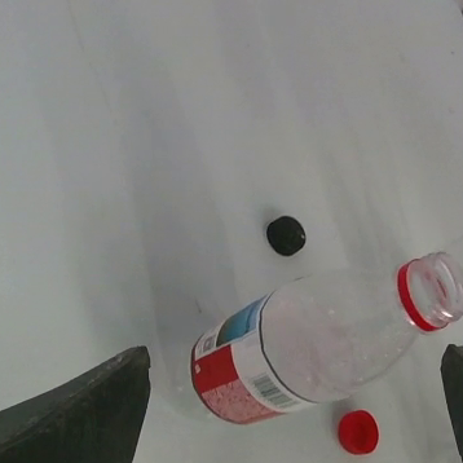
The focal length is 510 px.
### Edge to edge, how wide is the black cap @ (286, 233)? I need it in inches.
I'd say 1.1 in.

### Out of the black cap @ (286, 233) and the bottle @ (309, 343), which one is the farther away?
The black cap, it's more distant.

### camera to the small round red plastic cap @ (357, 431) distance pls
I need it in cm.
It's about 37.8 cm away.

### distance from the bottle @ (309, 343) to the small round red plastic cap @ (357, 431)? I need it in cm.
Around 16.8 cm, point to point.

